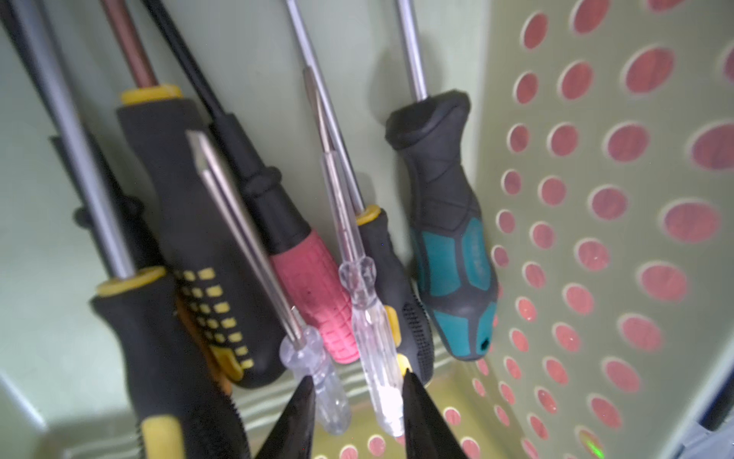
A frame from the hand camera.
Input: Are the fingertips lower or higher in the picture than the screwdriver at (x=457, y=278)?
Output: lower
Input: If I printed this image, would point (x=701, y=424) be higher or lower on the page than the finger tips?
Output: lower
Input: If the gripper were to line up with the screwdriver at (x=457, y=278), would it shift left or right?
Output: right
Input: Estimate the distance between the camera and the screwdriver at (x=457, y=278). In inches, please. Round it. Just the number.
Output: 4
